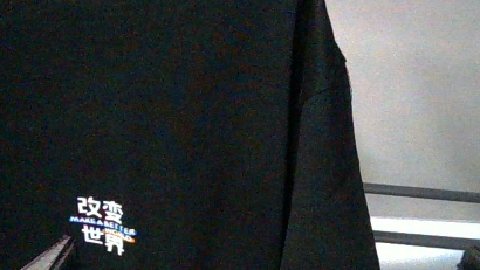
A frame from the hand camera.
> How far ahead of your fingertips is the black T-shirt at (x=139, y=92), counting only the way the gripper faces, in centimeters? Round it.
16 centimeters
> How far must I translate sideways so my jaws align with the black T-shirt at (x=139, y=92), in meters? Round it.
0.05 meters to the left
